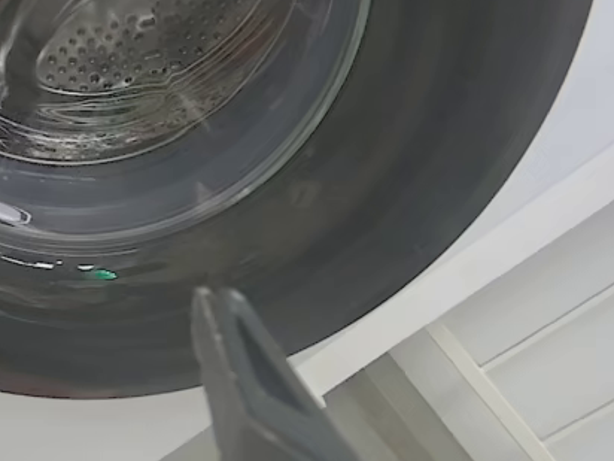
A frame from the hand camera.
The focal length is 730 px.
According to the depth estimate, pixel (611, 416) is 196.9 centimeters from the camera.
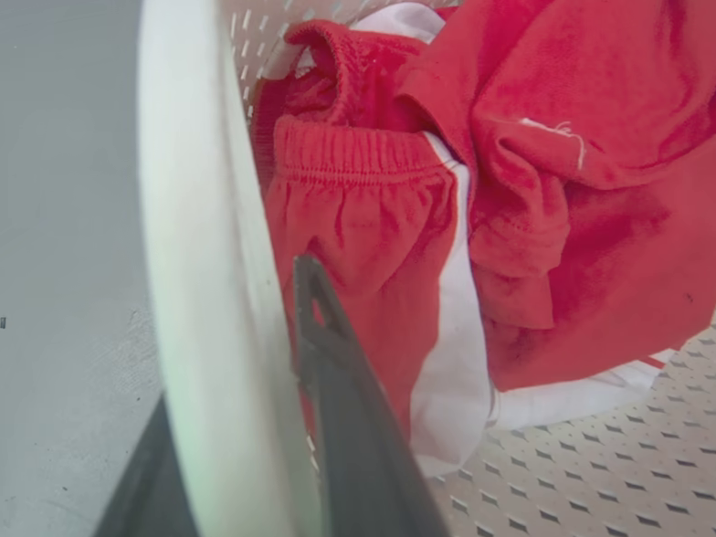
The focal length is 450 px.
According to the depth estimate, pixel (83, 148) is 40.8 centimeters from the camera.
